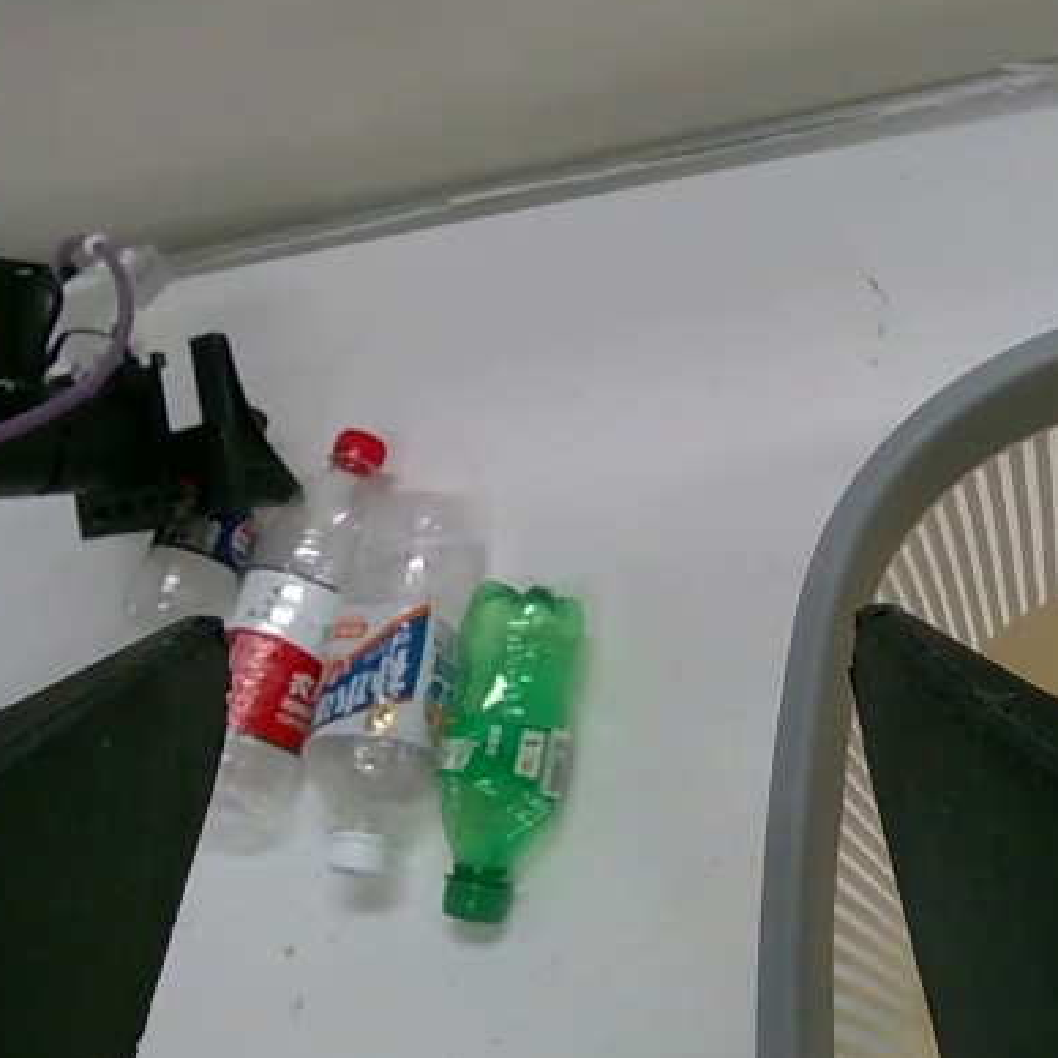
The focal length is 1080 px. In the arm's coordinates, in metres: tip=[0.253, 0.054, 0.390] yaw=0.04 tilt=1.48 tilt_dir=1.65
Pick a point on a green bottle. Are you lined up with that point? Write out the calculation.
Green bottle: pixel (503, 732)
Spot straight below the gripper: (888, 1017)
Gap right in the image ≈ -0.151 m
Gap up in the image ≈ 0.123 m
Image right, in the arm's axes = (cos(yaw), sin(yaw)) = (cos(0.04), sin(0.04)) = (0.999, 0.040)
Image up, in the arm's axes = (-sin(yaw), cos(yaw)) = (-0.040, 0.999)
Move = gap right · image right + gap up · image up = -0.151 · (0.999, 0.040) + 0.123 · (-0.040, 0.999) = (-0.156, 0.117) m
Goal = tip + move = (0.253, 0.054) + (-0.156, 0.117) = (0.097, 0.171) m
Distance to move = √((-0.156)² + 0.117²) = 0.195 m
Lined up (within 0.02 m)? 0.195 ≥ 0.02, so no
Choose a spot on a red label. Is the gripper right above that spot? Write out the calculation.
Red label: pixel (274, 696)
Spot straight below the gripper: (888, 1017)
Gap right in the image ≈ -0.280 m
Gap up in the image ≈ 0.158 m
Image right, in the arm's axes = (cos(yaw), sin(yaw)) = (cos(0.04), sin(0.04)) = (0.999, 0.040)
Image up, in the arm's axes = (-sin(yaw), cos(yaw)) = (-0.040, 0.999)
Move = gap right · image right + gap up · image up = -0.280 · (0.999, 0.040) + 0.158 · (-0.040, 0.999) = (-0.286, 0.147) m
Goal = tip + move = (0.253, 0.054) + (-0.286, 0.147) = (-0.033, 0.201) m
Distance to move = √((-0.286)² + 0.147²) = 0.322 m
Lined up (within 0.02 m)? 0.322 ≥ 0.02, so no
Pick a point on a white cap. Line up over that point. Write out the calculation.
White cap: pixel (358, 852)
Spot straight below the gripper: (888, 1017)
Gap right in the image ≈ -0.229 m
Gap up in the image ≈ 0.078 m
Image right, in the arm's axes = (cos(yaw), sin(yaw)) = (cos(0.04), sin(0.04)) = (0.999, 0.040)
Image up, in the arm's axes = (-sin(yaw), cos(yaw)) = (-0.040, 0.999)
Move = gap right · image right + gap up · image up = -0.229 · (0.999, 0.040) + 0.078 · (-0.040, 0.999) = (-0.232, 0.069) m
Goal = tip + move = (0.253, 0.054) + (-0.232, 0.069) = (0.021, 0.123) m
Distance to move = √((-0.232)² + 0.069²) = 0.242 m
Already lined up (within 0.02 m)? 0.242 ≥ 0.02, so no
